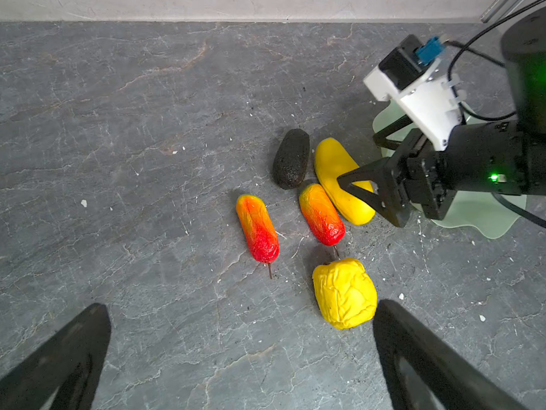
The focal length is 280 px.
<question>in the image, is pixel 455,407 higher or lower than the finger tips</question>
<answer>Pixel 455,407 is lower in the image.</answer>
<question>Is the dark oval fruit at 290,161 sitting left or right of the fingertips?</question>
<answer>Right, no doubt.</answer>
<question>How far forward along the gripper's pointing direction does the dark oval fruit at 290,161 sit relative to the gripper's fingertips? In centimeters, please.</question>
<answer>27.9 cm along the approach axis.</answer>
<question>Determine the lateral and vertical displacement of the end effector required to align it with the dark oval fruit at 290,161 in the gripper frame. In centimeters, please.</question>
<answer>You'd move 7.0 cm right and 7.8 cm down.</answer>
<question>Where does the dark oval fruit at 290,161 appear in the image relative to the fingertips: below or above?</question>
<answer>In the image, the dark oval fruit at 290,161 is above the fingertips.</answer>
